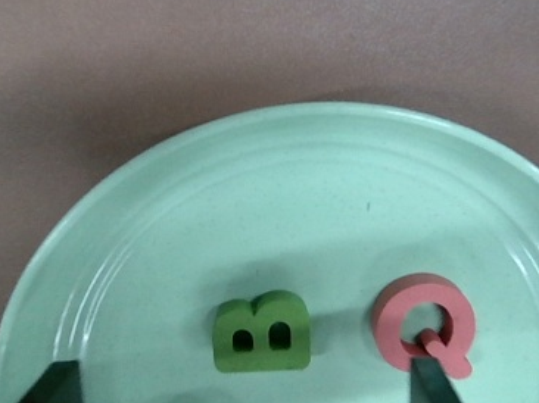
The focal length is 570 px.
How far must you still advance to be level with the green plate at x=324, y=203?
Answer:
approx. 0.7 inches
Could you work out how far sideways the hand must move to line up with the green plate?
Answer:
0.9 inches to the right
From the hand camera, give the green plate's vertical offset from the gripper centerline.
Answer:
1.8 inches up
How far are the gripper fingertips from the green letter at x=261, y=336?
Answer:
approx. 0.6 inches
